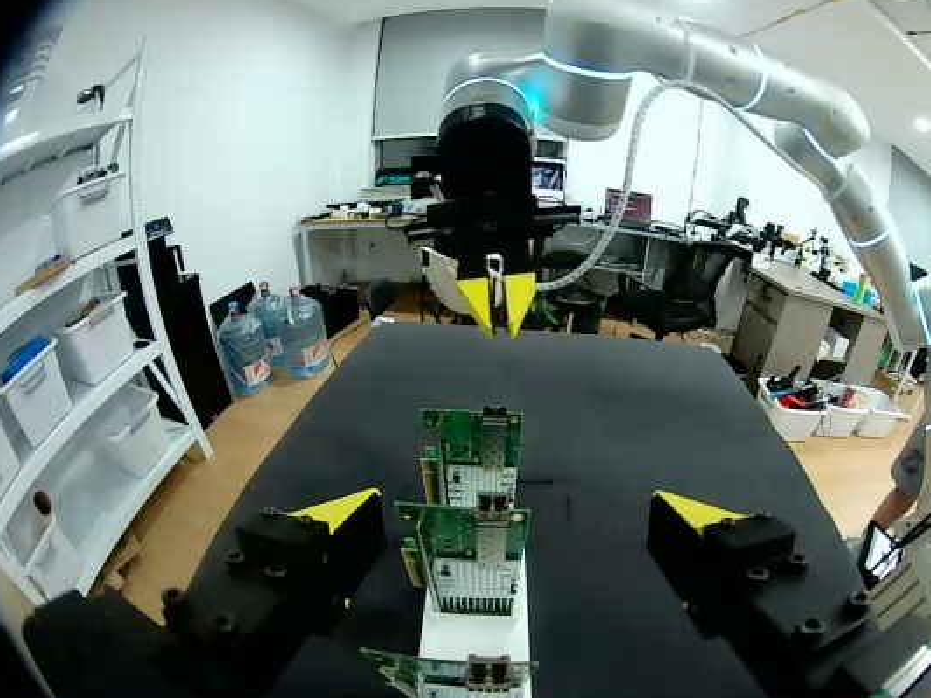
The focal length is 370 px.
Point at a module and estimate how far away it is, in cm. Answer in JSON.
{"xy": [475, 457], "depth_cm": 24.4}
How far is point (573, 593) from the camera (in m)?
0.259
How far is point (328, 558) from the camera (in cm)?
6.7
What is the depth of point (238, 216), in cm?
170.1
